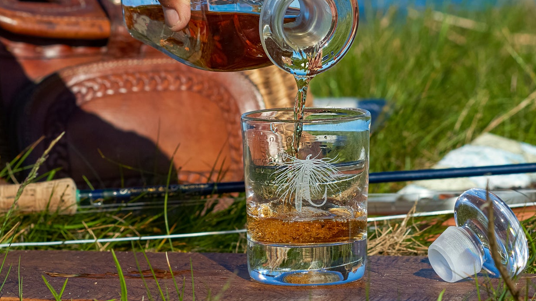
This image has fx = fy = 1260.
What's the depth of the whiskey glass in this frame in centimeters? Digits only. 69.1
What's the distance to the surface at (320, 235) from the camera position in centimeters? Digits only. 69.6
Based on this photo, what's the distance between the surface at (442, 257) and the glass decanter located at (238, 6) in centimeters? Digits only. 19.0
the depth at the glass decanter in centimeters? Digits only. 75.0
